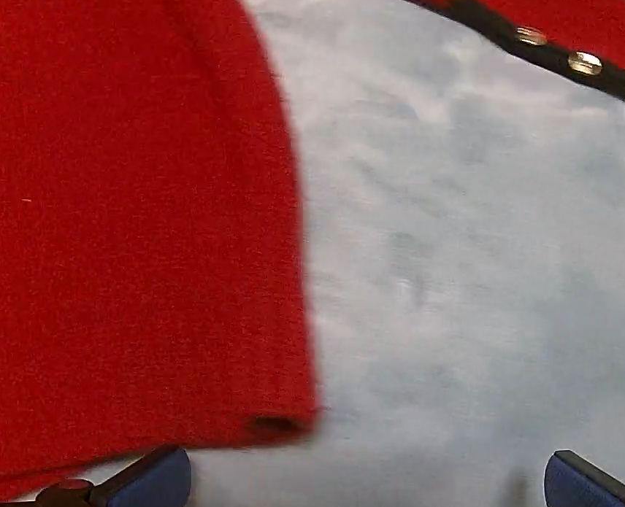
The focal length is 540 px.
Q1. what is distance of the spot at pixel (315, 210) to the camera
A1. 0.204 metres

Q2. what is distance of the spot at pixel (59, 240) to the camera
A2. 0.192 metres

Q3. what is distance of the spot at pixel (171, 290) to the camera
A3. 0.184 metres

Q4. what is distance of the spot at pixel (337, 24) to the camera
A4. 0.260 metres

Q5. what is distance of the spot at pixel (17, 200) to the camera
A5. 0.199 metres

